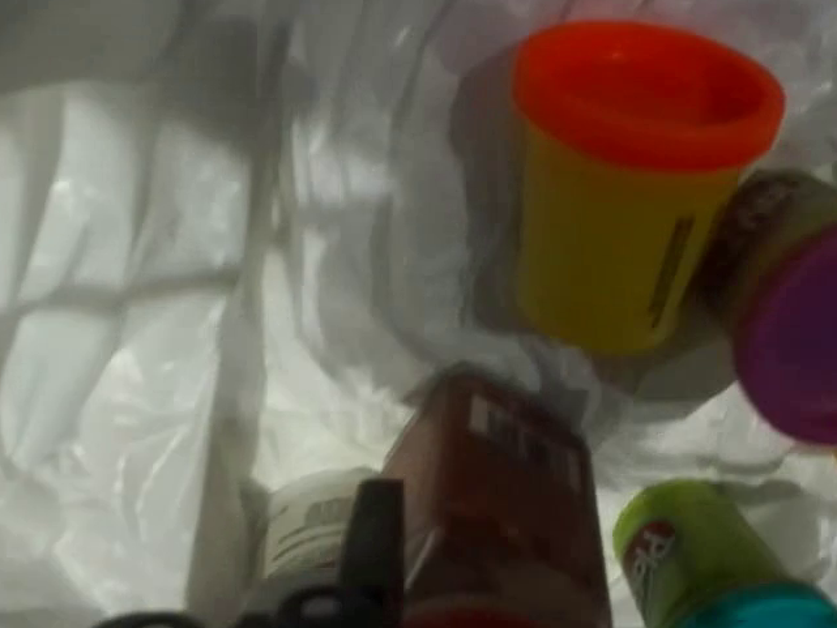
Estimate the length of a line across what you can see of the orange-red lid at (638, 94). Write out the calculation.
Real size: about 5.0 cm
Opposite edges: (513, 82), (783, 110)
Size in the image = sqrt((783 - 513)^2 + (110 - 82)^2) = 271 px
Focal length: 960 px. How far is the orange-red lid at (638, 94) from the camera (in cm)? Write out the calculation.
Depth = focal length * real size / size in the image = 960 * 5.0 / 271 = 17.7 cm
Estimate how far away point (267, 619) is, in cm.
11.7
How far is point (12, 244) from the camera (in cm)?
15.1
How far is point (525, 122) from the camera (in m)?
0.18
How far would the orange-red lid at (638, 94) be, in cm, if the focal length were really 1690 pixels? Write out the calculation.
Depth = focal length * real size / size in the image = 1690 * 5.0 / 271 = 31.2 cm
